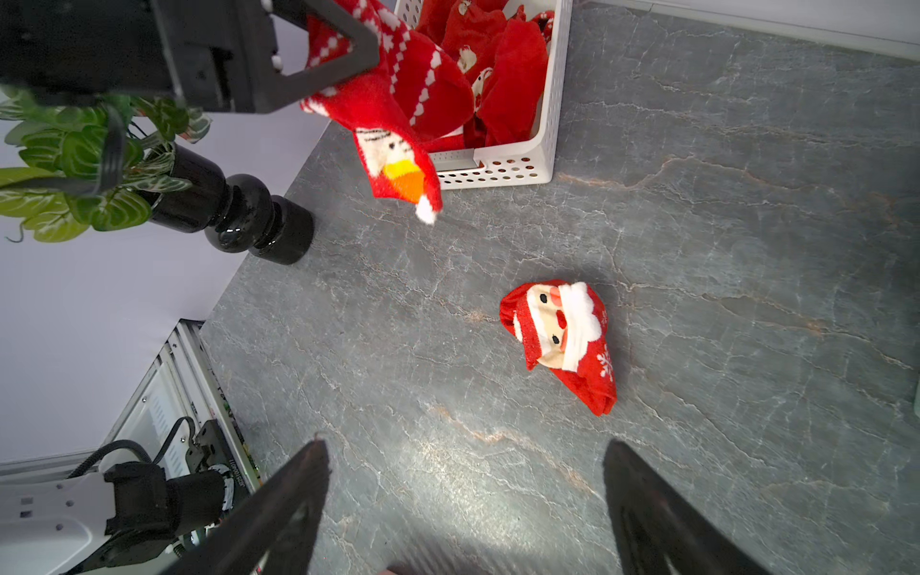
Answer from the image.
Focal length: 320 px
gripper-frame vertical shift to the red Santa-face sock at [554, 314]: 6.3 cm down
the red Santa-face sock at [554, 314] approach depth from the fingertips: 17.7 cm
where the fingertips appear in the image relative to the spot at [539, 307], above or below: below
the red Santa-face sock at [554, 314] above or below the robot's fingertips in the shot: above
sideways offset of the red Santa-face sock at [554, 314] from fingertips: 7.9 cm to the right
